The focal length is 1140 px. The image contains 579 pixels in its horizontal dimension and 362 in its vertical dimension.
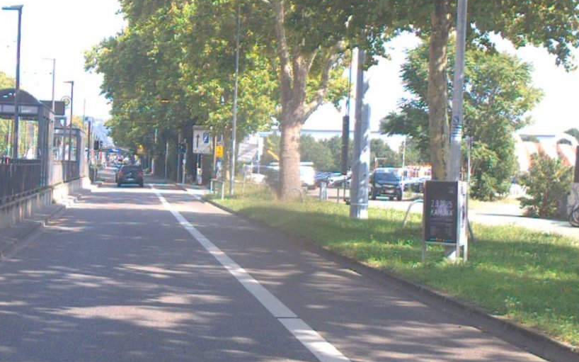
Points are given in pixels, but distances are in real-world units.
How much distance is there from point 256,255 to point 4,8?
12.2 m

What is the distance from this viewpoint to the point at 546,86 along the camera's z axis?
67.6m

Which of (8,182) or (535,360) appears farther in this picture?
(8,182)

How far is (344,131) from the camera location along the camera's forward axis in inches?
1327

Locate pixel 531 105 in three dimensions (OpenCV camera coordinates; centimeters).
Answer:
(1365, -412, 6694)

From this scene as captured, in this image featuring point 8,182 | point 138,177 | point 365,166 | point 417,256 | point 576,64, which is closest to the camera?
point 417,256

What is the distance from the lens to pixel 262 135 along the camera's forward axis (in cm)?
6884

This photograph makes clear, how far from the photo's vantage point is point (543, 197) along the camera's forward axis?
42.6 meters

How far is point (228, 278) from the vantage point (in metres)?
15.6

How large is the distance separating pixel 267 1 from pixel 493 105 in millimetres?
25765

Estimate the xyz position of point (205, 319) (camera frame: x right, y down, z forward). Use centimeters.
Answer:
(-83, 132, 1138)

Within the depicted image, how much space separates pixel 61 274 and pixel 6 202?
8.84 metres

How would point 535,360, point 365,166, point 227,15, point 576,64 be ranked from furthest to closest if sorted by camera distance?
point 227,15
point 365,166
point 576,64
point 535,360

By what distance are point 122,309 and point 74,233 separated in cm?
1254

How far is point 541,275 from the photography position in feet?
49.8

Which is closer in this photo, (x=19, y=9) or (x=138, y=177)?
(x=19, y=9)

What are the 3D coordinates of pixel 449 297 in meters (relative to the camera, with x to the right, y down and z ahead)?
(1.76, 1.23, 13.04)

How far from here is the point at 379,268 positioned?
53.3 ft

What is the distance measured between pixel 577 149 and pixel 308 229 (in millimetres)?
19497

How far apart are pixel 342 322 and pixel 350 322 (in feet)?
0.27

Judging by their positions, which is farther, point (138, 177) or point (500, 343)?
point (138, 177)

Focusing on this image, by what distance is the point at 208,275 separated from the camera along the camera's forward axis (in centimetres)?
1556

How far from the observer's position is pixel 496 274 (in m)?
14.8
